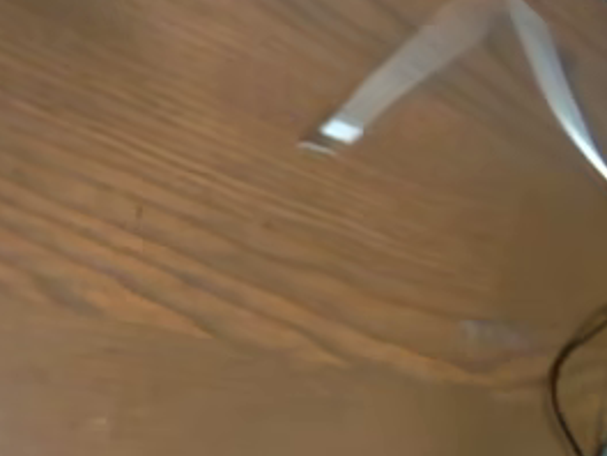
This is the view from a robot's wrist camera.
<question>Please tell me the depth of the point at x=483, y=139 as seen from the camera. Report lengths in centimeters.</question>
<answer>56.6 cm</answer>
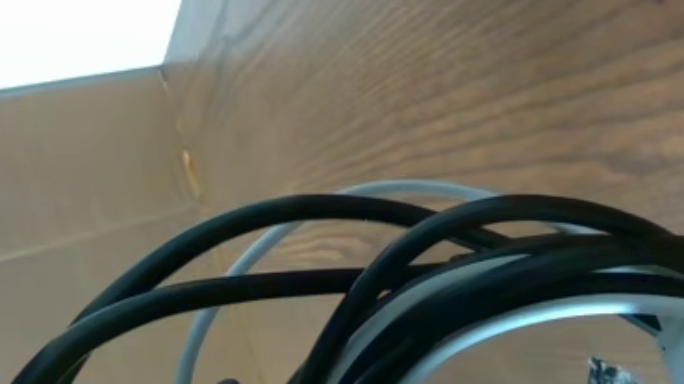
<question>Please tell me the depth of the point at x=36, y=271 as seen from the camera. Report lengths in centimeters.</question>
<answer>83.7 cm</answer>
